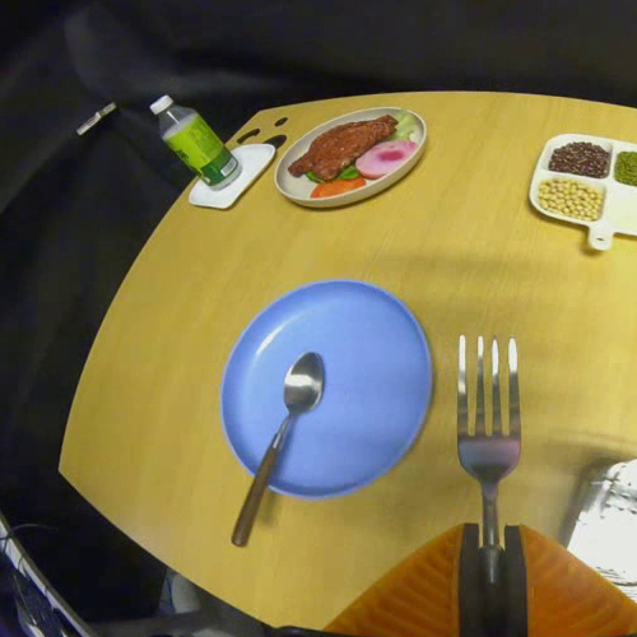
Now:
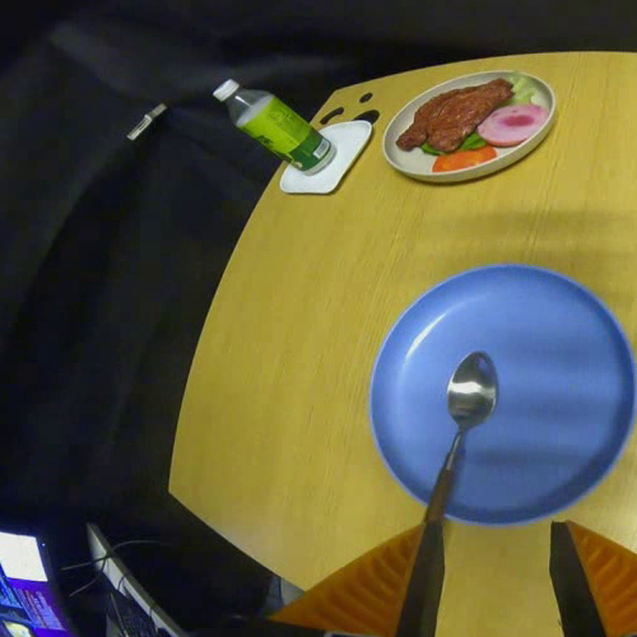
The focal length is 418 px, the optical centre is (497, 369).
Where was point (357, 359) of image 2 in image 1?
[220, 356]
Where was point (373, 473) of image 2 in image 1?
[222, 451]
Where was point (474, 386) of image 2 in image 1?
[305, 380]
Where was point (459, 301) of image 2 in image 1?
[303, 308]
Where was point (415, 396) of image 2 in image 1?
[258, 387]
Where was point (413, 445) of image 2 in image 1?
[251, 427]
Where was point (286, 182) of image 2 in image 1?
[194, 195]
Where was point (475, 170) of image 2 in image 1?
[344, 197]
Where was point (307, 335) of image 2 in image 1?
[185, 333]
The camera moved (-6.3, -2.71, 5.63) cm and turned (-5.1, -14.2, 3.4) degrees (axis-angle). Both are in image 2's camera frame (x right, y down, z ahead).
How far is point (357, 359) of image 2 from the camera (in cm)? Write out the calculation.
Same point in image 1: (220, 356)
Lens distortion: too large to triangulate
Depth ≈ 37.8 cm
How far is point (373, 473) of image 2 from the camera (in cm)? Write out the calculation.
Same point in image 1: (222, 451)
Lens distortion: too large to triangulate
Depth ≈ 33.9 cm
